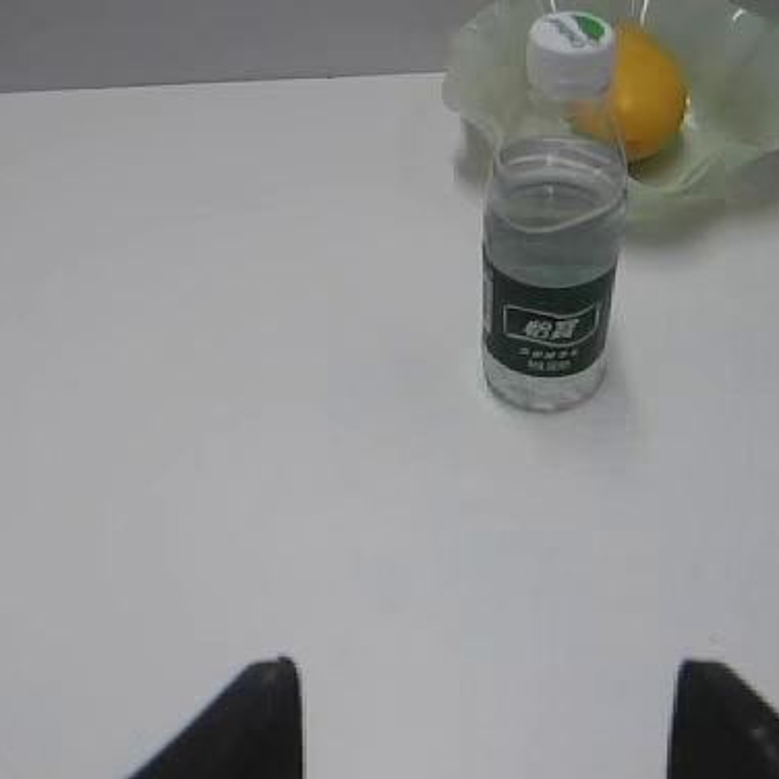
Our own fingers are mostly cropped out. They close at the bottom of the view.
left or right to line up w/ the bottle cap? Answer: right
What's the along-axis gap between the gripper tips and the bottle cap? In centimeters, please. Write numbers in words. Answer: twenty-nine centimetres
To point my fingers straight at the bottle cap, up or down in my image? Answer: up
